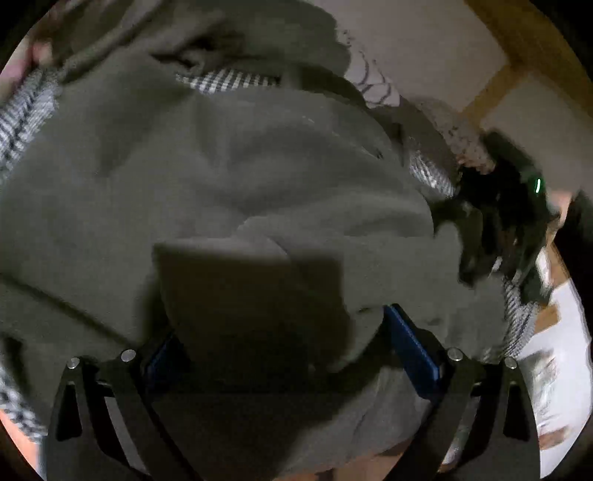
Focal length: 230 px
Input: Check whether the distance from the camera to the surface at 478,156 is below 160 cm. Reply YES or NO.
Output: YES
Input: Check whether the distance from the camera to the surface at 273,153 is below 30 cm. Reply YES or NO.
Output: YES
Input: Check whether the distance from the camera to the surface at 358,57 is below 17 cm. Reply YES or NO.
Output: NO
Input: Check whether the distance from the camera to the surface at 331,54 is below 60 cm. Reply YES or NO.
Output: YES
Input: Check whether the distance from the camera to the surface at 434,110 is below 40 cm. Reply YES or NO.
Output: NO
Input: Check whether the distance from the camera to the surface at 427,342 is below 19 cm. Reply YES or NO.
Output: YES
